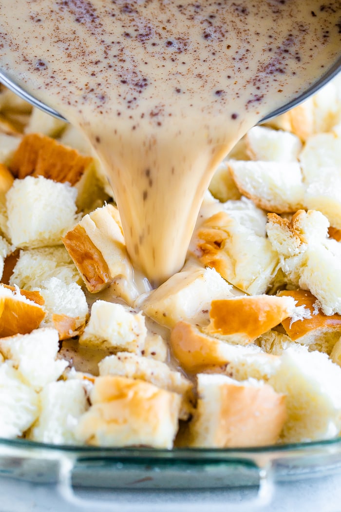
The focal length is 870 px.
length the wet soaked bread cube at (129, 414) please 3.0 cm
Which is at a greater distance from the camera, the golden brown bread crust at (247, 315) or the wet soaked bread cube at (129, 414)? the golden brown bread crust
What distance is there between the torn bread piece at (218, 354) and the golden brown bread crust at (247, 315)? 2.0 cm
